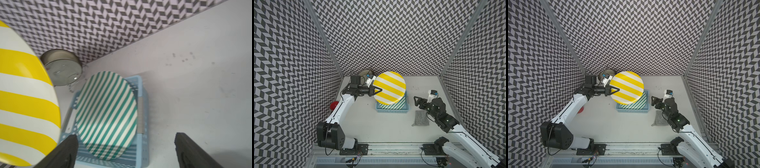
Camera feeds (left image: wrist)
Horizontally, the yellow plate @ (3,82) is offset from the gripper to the left.
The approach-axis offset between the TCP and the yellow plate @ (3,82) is 7 cm.
